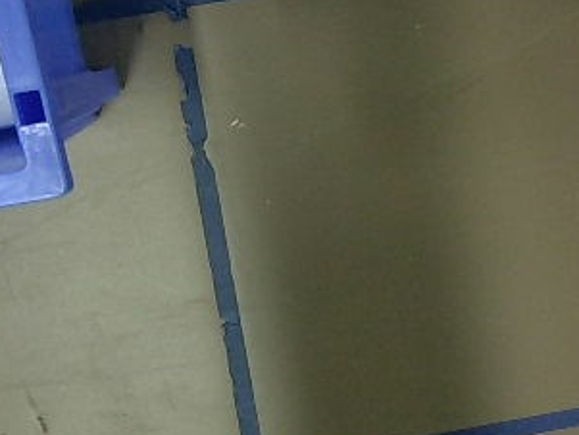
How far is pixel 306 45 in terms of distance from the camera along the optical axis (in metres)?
0.412

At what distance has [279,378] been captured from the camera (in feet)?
1.460

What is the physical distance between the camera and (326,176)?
16.71 inches

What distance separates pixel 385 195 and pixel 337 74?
0.204ft

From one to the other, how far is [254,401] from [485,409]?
0.383 feet

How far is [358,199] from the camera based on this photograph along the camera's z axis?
42.7 cm

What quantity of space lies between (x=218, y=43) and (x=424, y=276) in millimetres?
149

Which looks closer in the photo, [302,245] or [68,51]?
[68,51]

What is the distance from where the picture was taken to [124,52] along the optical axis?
411mm

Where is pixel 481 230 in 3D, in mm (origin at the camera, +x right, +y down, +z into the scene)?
(93, 6, 431)

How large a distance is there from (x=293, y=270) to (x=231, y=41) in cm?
11.3

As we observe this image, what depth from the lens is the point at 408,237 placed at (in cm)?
43.1

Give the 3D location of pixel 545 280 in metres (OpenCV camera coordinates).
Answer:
(0.126, 0.031, 0.437)

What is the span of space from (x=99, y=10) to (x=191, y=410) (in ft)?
0.655

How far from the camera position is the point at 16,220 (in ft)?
1.399

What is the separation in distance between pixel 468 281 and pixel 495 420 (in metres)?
0.075

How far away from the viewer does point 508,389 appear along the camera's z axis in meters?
0.448

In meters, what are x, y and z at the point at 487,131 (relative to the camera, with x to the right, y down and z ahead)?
(0.094, -0.041, 0.421)

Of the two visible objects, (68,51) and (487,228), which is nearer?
(68,51)

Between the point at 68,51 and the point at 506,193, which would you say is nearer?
the point at 68,51

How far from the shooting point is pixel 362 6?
1.340 feet
